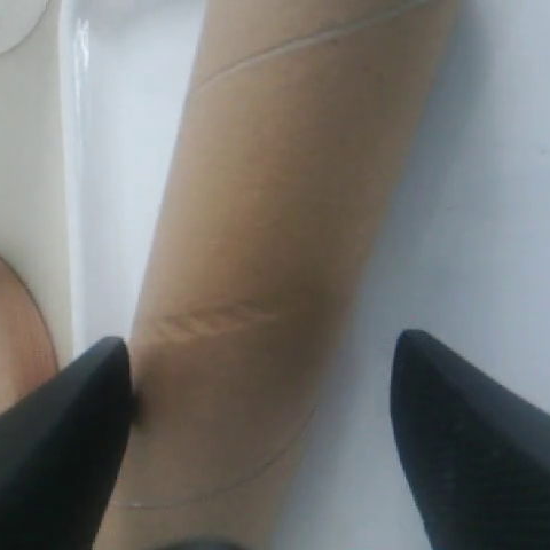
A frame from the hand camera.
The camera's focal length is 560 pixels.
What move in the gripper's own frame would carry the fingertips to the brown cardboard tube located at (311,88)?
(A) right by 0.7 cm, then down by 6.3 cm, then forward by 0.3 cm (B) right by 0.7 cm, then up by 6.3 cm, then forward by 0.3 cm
(B)
